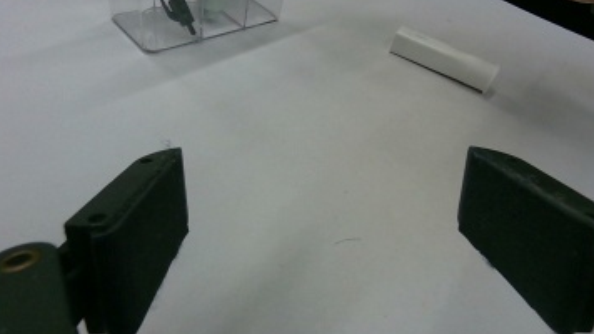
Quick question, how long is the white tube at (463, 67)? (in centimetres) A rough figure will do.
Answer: 9 cm
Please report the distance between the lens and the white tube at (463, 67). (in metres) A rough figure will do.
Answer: 0.30 m
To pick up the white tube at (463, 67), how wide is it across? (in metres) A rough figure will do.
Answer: 0.02 m
